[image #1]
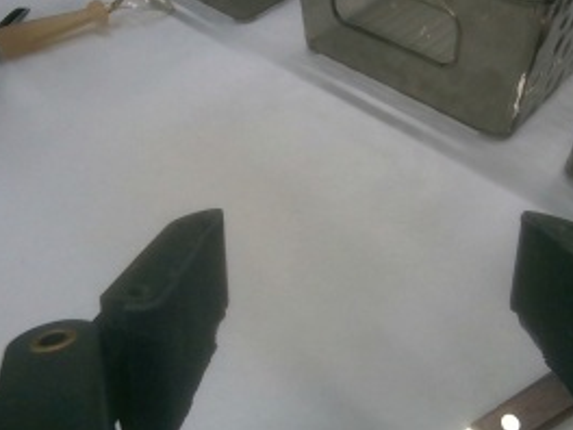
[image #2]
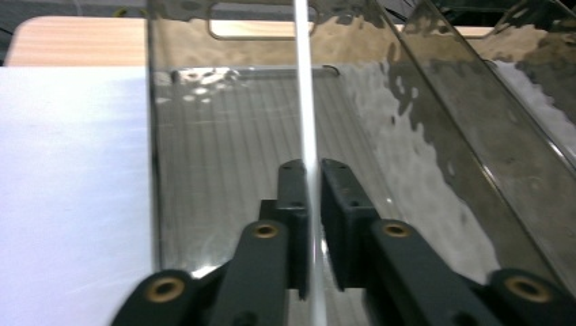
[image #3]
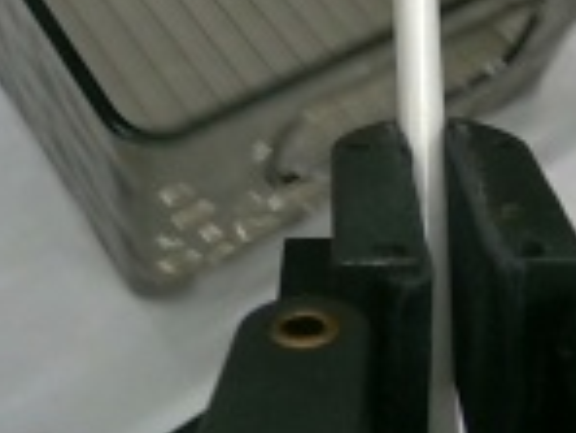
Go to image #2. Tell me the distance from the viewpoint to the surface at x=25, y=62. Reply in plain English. The estimated depth of the surface at x=25, y=62 from the camera is 9.4 inches.
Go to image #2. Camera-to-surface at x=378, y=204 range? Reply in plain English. The picture puts the surface at x=378, y=204 at a depth of 8.2 inches.
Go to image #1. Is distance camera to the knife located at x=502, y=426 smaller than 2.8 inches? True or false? False.
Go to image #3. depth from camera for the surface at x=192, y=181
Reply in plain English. The camera sees the surface at x=192, y=181 at a depth of 7.0 inches.
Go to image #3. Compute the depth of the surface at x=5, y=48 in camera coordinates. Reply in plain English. The z-distance from the camera to the surface at x=5, y=48 is 8.5 inches.
